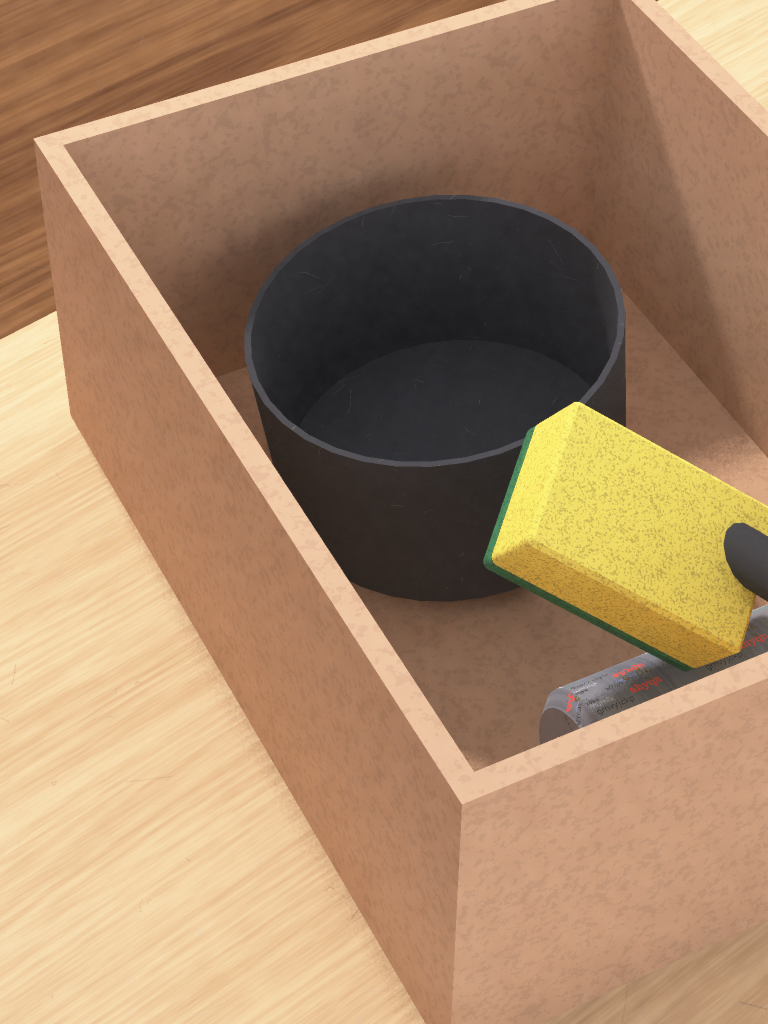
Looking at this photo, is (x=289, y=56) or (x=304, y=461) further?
(x=289, y=56)

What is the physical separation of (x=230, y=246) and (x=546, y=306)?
0.504 ft

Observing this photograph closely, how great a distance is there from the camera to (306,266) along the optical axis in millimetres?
1064

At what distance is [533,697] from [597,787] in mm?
211

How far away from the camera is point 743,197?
3.421 feet

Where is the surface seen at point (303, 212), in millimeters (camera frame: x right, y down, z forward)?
(-39, -143, 1093)

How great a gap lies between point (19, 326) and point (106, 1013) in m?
0.813

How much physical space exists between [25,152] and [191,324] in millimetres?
472

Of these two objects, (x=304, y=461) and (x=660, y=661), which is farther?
(x=304, y=461)

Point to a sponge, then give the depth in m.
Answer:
(625,538), 0.873 m

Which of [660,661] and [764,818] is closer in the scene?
[764,818]

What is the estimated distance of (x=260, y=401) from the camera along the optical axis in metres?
1.002

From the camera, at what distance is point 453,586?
3.359 feet

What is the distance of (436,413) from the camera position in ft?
3.620

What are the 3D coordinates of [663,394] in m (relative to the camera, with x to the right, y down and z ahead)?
(0.139, -0.058, 1.134)

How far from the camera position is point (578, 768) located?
77.8 cm

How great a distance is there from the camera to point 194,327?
3.646ft

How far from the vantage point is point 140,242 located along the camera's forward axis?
1058 millimetres
